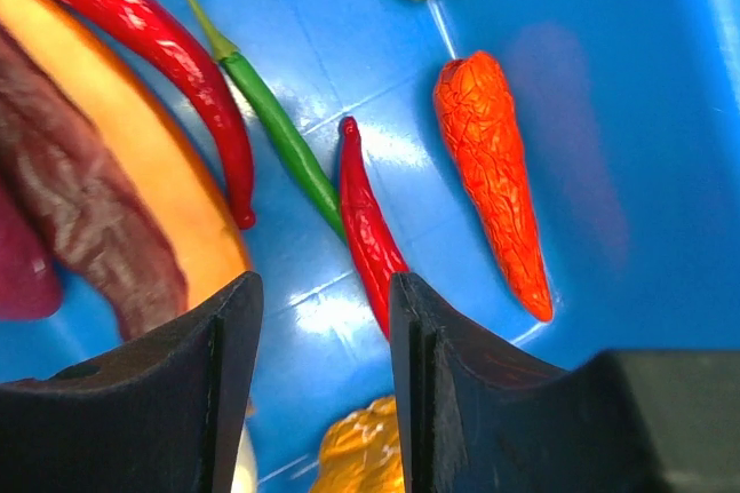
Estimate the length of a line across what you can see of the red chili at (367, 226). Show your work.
Actual size ~ 1.8 cm
Opposite edges: (346, 234), (383, 221)
Size in the image = sqrt((383 - 346)**2 + (234 - 221)**2) = 39 px
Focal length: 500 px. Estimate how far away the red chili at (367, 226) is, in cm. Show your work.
Distance = focal length * actual size / size in the image = 500 * 1.8 / 39 = 23.1 cm
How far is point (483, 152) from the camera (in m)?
0.227
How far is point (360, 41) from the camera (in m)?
0.237
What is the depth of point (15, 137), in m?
0.200
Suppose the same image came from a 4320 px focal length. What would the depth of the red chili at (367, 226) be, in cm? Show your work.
Distance = focal length * actual size / size in the image = 4320 * 1.8 / 39 = 199.4 cm
